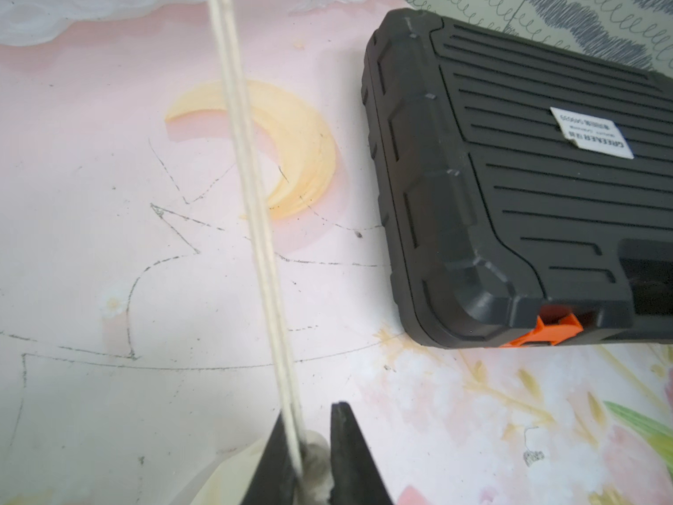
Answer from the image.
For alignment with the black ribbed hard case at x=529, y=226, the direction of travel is right.
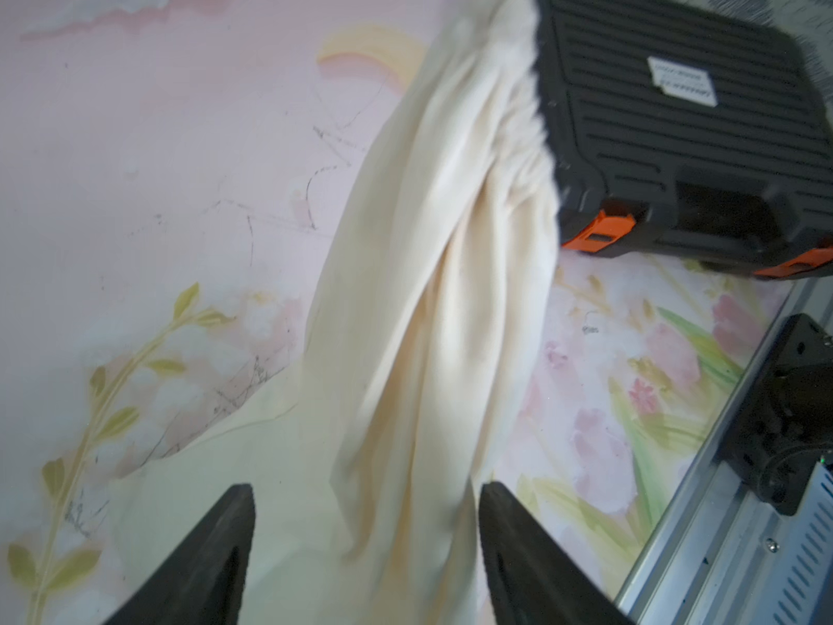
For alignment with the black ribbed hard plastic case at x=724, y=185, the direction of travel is right.
